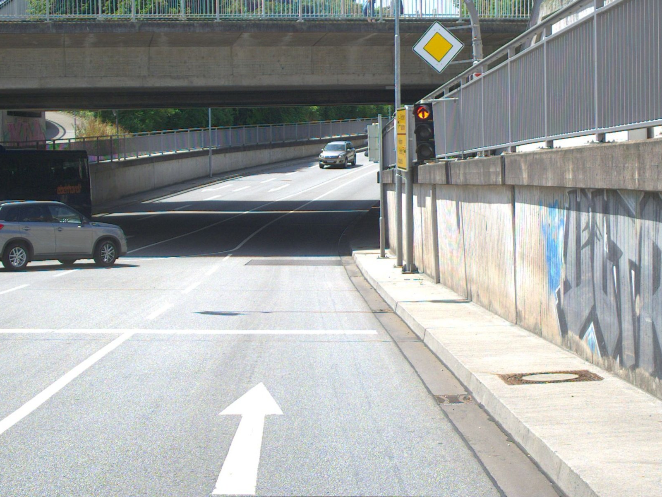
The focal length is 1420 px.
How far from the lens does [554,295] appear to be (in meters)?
14.4

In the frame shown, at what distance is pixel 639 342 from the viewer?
10.8 metres

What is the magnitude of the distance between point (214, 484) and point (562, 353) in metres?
6.29

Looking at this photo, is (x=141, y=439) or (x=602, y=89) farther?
(x=602, y=89)

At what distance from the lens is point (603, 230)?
474 inches

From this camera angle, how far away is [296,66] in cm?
4348

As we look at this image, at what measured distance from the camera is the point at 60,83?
4224cm

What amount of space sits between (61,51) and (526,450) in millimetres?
34896

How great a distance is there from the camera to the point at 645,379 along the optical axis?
10532 millimetres

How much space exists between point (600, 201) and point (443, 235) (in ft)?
49.1

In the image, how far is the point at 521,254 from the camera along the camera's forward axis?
54.1 feet

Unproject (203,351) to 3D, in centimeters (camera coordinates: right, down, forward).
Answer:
(-136, 109, 1507)

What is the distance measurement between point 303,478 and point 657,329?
11.0 ft

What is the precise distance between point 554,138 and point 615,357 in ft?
12.1

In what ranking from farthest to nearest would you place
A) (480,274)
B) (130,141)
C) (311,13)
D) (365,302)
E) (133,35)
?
(130,141) > (311,13) > (133,35) > (365,302) > (480,274)

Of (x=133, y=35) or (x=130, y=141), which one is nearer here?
(x=133, y=35)

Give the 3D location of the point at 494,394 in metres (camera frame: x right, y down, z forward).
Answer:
(1.26, 1.12, 10.92)

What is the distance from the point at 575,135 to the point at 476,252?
8.01 m

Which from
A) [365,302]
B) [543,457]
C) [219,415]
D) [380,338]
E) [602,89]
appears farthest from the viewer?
[365,302]

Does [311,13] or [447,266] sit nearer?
[447,266]

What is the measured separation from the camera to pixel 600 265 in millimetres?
12152

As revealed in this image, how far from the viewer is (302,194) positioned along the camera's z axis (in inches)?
2903

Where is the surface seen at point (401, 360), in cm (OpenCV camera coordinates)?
(71, 113, 1446)
